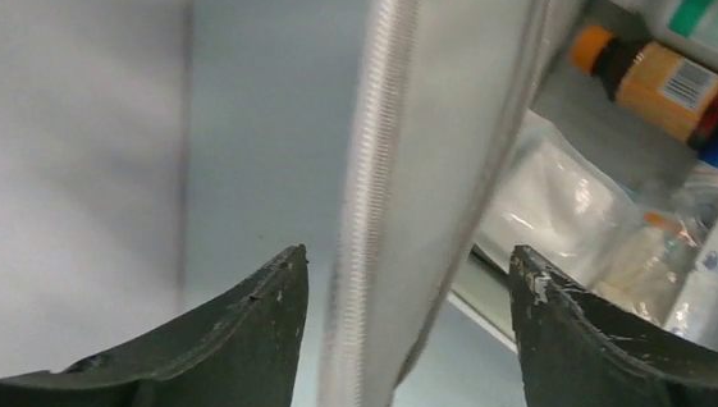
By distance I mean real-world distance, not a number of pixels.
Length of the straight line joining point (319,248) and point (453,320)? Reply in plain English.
Just about 14.0 centimetres.
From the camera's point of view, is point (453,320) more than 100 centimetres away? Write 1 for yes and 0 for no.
0
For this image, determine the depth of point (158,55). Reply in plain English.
The camera is 56.7 centimetres from point (158,55).
